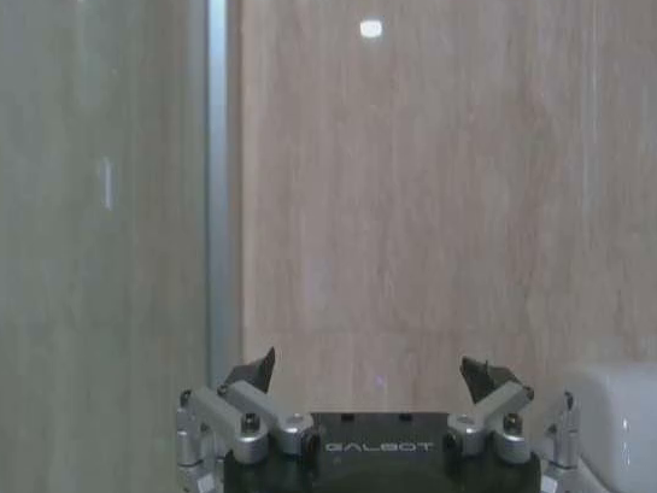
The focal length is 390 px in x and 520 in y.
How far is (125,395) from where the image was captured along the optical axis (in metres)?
0.514

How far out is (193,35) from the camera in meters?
0.504

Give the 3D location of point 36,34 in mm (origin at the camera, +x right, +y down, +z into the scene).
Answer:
(-385, -211, 535)

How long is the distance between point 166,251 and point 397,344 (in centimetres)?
30.5

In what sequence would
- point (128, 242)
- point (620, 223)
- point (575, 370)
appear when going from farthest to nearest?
point (128, 242)
point (620, 223)
point (575, 370)

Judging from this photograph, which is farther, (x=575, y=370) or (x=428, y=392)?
(x=428, y=392)

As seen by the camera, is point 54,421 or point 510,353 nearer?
point 510,353

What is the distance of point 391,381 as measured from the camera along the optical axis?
0.478m

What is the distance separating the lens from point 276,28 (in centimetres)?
52.3

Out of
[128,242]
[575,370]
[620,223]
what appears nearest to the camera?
[575,370]

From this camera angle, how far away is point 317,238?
0.502 metres

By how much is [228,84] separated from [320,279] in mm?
215

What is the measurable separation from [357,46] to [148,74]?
27.3 centimetres

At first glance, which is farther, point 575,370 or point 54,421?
point 54,421

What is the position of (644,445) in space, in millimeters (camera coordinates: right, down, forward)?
(250, 118, 284)

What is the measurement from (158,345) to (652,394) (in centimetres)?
52.6

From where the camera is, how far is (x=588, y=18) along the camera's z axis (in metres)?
0.454

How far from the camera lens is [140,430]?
0.509m

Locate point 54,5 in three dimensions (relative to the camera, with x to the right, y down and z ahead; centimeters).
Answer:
(-36.1, -24.0, 53.4)

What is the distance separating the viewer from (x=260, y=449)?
11.9 cm

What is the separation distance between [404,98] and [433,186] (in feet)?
0.305

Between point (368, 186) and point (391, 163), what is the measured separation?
0.036 m

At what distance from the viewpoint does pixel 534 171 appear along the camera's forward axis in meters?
0.461
